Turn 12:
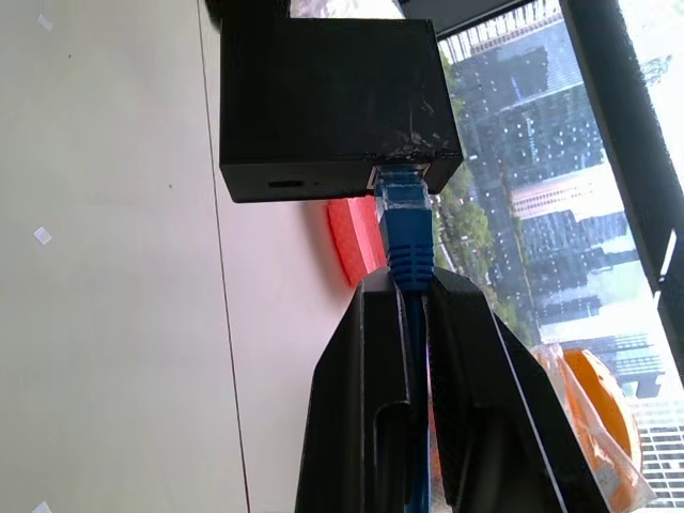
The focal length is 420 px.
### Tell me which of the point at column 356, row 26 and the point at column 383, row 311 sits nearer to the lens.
the point at column 383, row 311

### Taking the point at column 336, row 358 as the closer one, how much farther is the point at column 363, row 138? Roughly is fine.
24 mm

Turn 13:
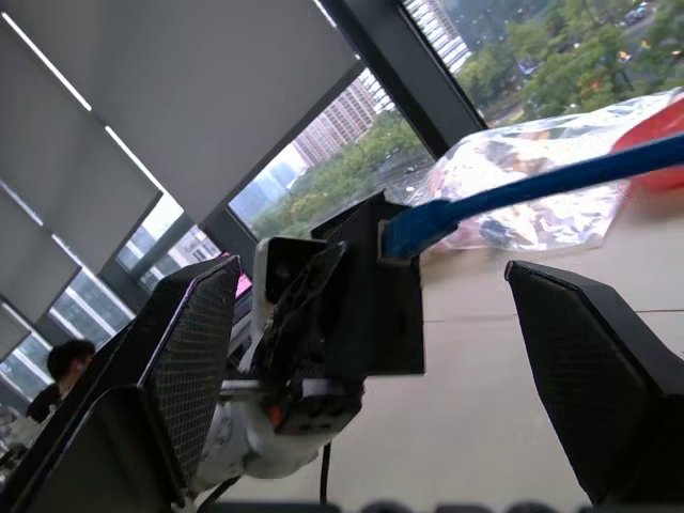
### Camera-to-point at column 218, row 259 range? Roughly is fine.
98 mm

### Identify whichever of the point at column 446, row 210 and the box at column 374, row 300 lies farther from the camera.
the box at column 374, row 300

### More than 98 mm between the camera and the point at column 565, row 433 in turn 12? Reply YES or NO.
NO

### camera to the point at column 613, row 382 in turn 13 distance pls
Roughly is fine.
65 mm

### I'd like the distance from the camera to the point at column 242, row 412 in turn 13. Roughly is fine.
248 mm

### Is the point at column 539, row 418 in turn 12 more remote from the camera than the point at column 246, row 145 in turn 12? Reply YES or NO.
NO

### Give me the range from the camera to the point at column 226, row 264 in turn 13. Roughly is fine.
95 mm

